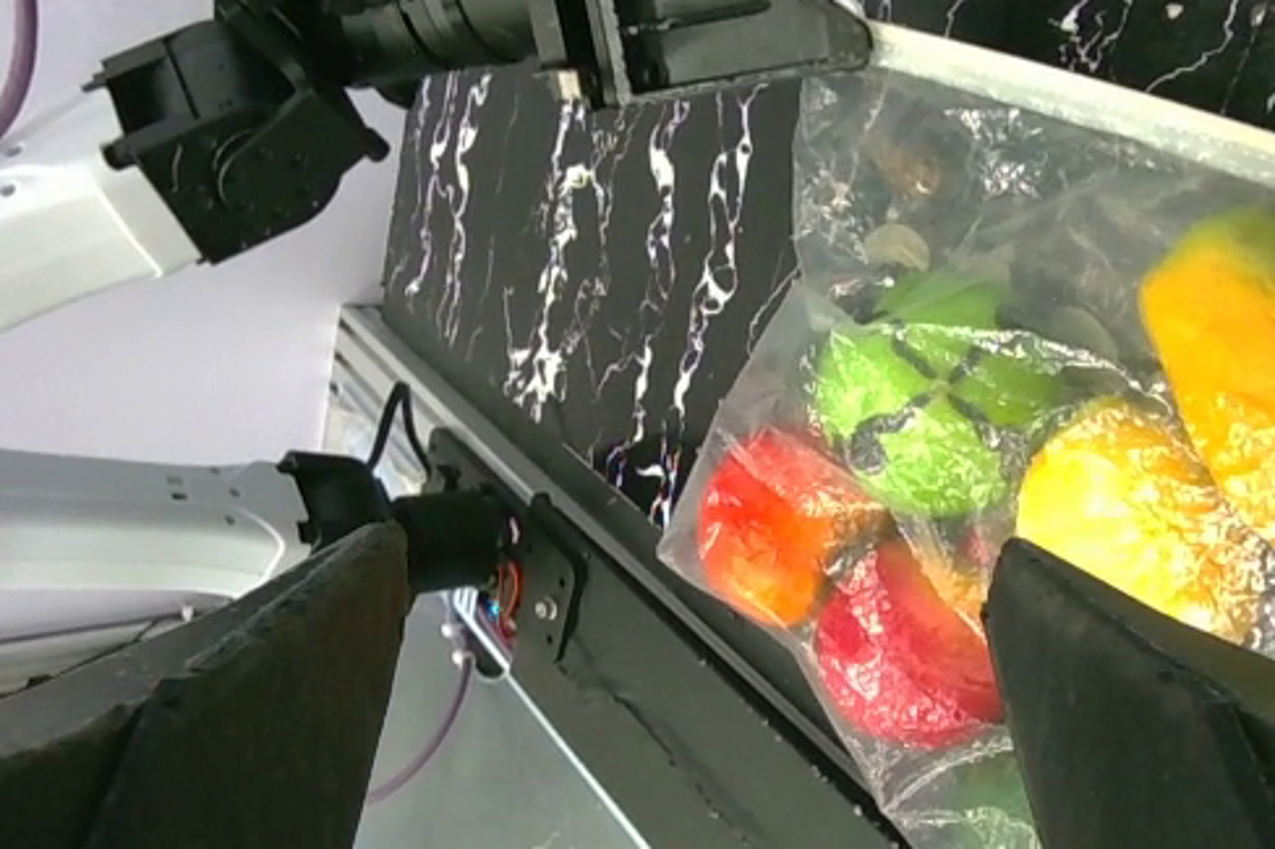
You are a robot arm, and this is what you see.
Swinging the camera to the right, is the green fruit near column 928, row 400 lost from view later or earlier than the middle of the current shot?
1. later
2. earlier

1. later

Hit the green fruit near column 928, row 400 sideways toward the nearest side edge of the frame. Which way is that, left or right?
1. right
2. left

1. right

